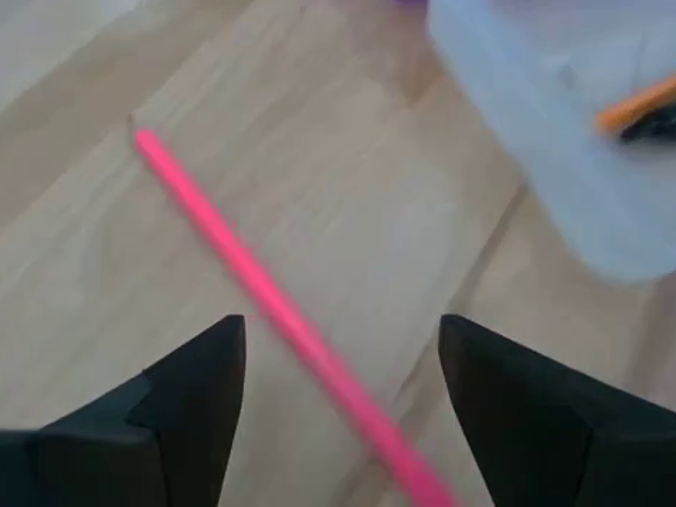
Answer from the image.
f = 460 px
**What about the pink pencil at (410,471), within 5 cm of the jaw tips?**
yes

